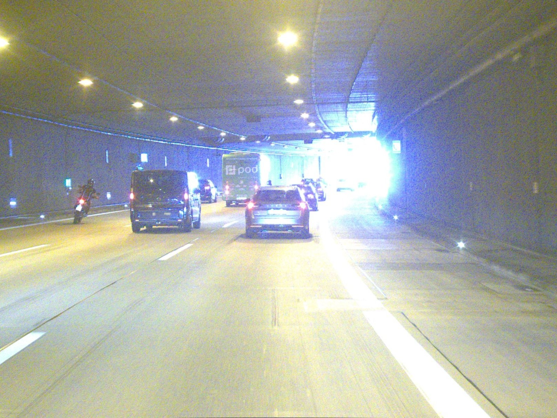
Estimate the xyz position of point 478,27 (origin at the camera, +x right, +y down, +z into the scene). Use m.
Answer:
(4.79, -4.31, 28.59)

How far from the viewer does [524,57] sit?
72.3ft

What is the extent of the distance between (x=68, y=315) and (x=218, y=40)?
1703 centimetres

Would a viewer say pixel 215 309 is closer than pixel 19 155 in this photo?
Yes

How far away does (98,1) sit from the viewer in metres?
22.6

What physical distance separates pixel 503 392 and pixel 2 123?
38.3 m

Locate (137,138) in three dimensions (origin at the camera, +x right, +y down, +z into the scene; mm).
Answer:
(-8680, -4318, 73346)

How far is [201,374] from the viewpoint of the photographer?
959 cm

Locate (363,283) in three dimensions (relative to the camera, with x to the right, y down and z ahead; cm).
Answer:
(132, 114, 1844)

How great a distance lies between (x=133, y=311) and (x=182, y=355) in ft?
12.7

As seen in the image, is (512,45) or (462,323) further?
(512,45)

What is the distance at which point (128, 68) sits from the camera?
36.1 metres

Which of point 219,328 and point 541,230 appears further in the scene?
point 541,230

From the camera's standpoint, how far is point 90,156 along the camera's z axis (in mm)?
60280

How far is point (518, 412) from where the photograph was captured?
26.4ft

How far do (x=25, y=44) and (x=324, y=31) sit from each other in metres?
7.39

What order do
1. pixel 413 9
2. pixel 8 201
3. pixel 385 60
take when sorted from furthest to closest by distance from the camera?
pixel 8 201, pixel 385 60, pixel 413 9

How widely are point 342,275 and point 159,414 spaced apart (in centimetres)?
1218

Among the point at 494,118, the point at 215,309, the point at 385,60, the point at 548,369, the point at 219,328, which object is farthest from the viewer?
the point at 385,60

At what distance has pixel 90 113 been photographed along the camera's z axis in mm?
56819

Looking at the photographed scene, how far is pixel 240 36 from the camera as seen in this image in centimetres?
2917

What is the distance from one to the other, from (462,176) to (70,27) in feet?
45.9

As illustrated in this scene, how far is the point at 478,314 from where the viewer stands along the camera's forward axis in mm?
14228
